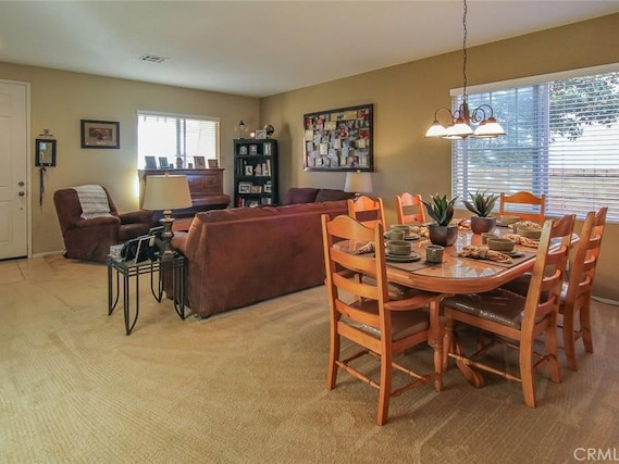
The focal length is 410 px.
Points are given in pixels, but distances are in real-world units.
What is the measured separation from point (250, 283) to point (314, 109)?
3.98 metres

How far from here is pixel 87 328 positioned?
312 cm

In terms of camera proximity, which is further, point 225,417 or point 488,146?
point 488,146

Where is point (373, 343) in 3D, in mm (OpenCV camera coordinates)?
(316, 555, 2059)

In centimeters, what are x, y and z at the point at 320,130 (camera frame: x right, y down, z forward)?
(17, -161, 660)

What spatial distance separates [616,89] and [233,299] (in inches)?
152

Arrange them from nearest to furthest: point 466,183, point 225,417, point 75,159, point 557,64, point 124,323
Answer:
point 225,417
point 124,323
point 557,64
point 466,183
point 75,159

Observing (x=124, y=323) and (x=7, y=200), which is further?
(x=7, y=200)

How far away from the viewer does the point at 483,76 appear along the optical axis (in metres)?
4.61

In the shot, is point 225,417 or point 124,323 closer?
point 225,417

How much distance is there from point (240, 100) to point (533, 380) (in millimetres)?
6695

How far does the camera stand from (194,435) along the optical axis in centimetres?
190

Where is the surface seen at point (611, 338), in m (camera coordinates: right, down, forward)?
(2.18, 0.77, 3.05)

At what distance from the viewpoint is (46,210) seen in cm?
566

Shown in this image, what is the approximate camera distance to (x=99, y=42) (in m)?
4.40

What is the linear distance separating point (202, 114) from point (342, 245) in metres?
5.43

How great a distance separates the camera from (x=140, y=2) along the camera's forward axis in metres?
3.38

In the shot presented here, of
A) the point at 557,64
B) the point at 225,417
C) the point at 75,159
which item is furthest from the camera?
the point at 75,159

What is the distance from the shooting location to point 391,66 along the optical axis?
5.51 metres

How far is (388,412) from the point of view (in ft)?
6.88

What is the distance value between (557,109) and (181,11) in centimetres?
366

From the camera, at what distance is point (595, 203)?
3.99 metres

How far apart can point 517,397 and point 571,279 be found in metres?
0.75
